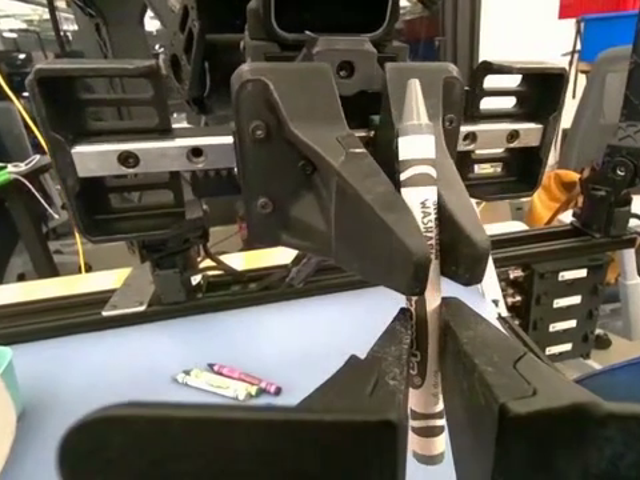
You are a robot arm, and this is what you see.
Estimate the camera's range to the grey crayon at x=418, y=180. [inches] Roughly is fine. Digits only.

4

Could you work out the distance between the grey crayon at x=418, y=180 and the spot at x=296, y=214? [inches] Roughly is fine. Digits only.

2

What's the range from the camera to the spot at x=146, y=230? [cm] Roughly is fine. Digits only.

16

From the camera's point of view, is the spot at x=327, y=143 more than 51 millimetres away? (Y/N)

Y

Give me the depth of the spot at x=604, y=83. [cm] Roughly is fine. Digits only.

130

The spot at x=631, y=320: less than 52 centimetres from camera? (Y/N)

N

